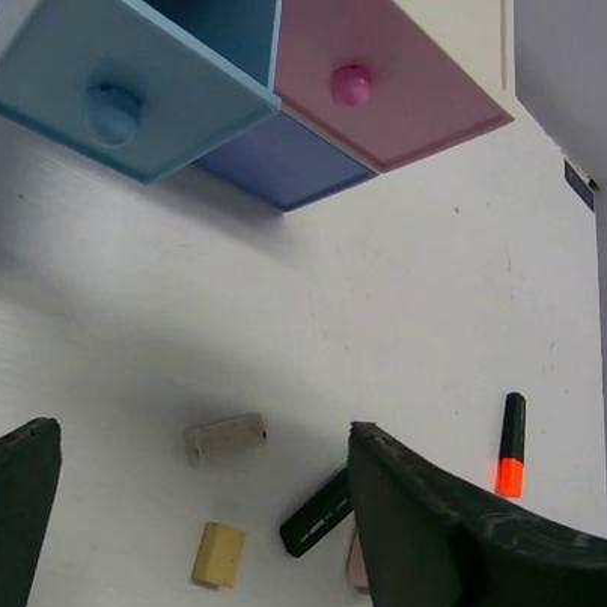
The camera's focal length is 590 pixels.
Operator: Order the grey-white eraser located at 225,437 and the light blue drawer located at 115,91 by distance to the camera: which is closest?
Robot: light blue drawer
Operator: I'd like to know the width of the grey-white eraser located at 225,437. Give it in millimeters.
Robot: 21
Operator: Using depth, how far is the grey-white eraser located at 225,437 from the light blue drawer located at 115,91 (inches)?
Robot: 8.2
